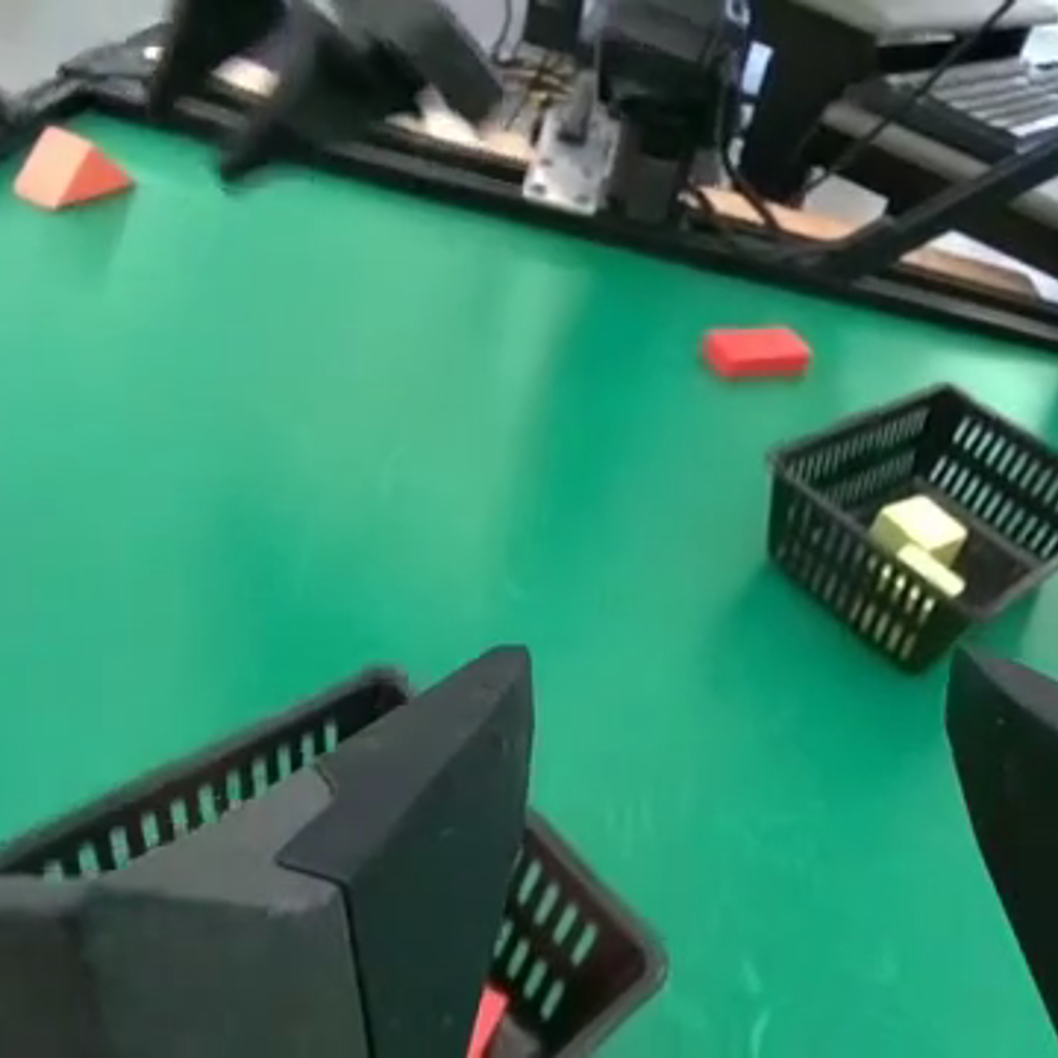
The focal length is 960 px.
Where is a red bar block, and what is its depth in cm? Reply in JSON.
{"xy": [750, 351], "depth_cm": 55.5}
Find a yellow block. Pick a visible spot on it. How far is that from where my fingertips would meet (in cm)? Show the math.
Where the fingertips would meet: pixel (739, 705), depth ≈ 11.0 cm
Yellow block: pixel (915, 524), depth ≈ 42.2 cm
Forward = object depth - fingertip depth = 42.2 - 11.0 = 31.2 cm
Right of the fingertips ≈ 10.7 cm
Down from the fingertips ≈ -2.6 cm
Straight-line distance = √(forward² + right² + down²) = √(31.2² + 10.7² + (-2.6)²) = 33.1 cm
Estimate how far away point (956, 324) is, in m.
0.690
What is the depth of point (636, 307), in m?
0.586
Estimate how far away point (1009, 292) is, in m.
0.742
